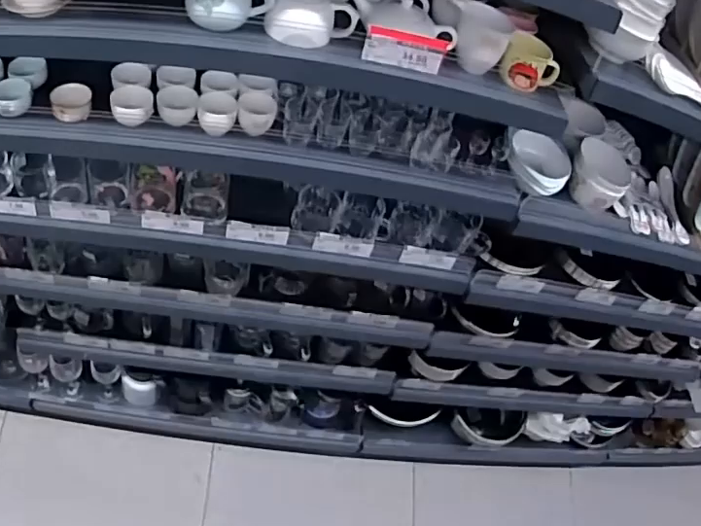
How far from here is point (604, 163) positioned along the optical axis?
3.212 ft

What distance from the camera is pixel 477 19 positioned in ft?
2.326

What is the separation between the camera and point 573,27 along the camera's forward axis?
0.833 meters

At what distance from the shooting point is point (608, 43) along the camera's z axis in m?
0.748

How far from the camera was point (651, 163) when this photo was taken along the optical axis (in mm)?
1164

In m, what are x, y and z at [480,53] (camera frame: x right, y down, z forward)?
(0.185, -0.260, 0.730)

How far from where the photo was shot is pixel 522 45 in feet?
2.440

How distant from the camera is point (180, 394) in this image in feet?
4.599

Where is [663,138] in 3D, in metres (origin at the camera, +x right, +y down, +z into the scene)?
(0.713, -0.260, 1.159)

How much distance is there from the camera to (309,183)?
98.8cm

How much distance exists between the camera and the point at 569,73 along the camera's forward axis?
2.826 ft

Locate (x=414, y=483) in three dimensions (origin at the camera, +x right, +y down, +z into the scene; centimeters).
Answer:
(22.5, 63.3, 169.8)
